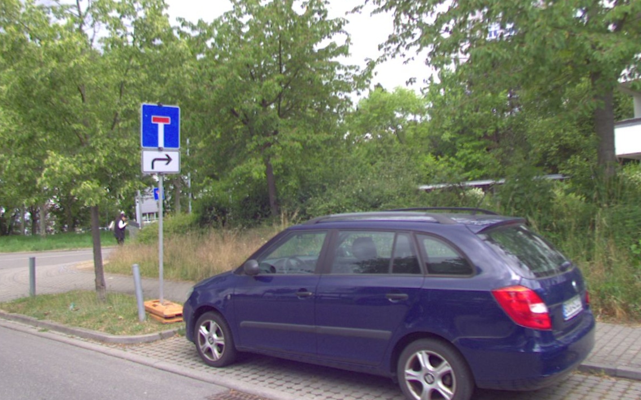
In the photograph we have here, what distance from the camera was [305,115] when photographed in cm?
1286

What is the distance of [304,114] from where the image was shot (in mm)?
13630

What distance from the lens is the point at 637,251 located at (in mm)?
7596

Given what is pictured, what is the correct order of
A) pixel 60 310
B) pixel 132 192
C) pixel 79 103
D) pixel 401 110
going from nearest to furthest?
pixel 132 192 < pixel 60 310 < pixel 79 103 < pixel 401 110

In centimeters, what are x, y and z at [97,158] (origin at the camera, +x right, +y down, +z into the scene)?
(-339, -61, 838)

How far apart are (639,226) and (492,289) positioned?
4.77 m

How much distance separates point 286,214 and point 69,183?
207 inches

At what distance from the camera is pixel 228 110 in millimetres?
12429

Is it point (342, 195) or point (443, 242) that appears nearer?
point (443, 242)

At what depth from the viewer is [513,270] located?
13.5ft

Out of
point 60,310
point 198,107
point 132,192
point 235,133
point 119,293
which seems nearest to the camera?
point 132,192

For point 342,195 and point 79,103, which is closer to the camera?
point 79,103

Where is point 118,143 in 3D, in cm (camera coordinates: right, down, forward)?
(-333, -91, 912)

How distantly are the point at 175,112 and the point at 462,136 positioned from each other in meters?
54.4

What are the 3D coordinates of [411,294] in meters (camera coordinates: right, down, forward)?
(0.68, 0.69, 4.29)

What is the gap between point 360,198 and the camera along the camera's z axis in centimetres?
1106

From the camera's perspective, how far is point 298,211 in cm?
1210

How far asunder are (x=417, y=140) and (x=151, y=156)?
49.3 m

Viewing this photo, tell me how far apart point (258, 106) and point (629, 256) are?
6.95 m

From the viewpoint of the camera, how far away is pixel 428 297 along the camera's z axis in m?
4.23

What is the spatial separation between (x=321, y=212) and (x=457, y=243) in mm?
7026

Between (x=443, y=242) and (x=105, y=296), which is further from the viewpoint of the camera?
(x=105, y=296)

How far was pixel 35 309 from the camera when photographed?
9.30 meters
